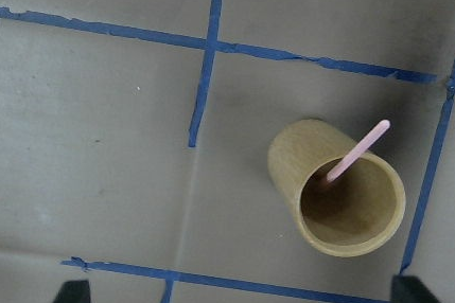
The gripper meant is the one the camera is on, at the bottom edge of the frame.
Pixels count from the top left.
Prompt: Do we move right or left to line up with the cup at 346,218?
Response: The cup at 346,218? right.

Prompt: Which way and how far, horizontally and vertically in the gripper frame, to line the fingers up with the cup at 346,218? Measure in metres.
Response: Move 0.110 m to the right and 0.056 m down.

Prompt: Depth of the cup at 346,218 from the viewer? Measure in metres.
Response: Around 0.417 m.

